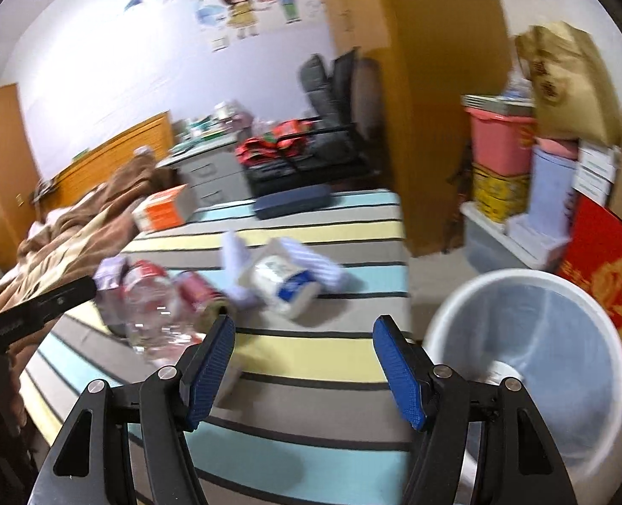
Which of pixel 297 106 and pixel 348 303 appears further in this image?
pixel 297 106

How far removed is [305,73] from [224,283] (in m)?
0.882

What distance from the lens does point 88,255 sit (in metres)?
0.617

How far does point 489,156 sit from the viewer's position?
0.665 meters

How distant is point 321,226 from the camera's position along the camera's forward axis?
39.6cm

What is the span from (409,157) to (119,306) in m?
0.880

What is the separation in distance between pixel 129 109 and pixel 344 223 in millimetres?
1671

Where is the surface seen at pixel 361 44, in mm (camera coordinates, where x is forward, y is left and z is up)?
(784, -211, 829)

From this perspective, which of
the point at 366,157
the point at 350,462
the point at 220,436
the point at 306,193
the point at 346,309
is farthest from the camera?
the point at 366,157

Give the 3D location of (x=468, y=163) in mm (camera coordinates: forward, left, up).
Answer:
(790, -580, 327)

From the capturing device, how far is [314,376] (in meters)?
0.201

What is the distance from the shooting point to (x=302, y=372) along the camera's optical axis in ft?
0.676

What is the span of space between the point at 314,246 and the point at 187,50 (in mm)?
1542

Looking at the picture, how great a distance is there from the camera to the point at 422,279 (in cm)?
95.2

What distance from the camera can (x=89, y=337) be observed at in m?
0.270

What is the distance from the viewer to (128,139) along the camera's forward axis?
1.194m

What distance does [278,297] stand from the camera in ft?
0.770

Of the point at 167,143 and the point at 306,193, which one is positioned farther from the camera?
the point at 167,143

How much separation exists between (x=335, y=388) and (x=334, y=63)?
1224 millimetres

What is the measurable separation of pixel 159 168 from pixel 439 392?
1217 mm

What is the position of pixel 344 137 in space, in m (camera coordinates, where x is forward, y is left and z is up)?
(0.860, -0.120, 0.409)

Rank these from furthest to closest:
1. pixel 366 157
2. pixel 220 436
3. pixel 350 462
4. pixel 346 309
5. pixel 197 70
pixel 197 70
pixel 366 157
pixel 346 309
pixel 220 436
pixel 350 462

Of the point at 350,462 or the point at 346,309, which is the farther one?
the point at 346,309
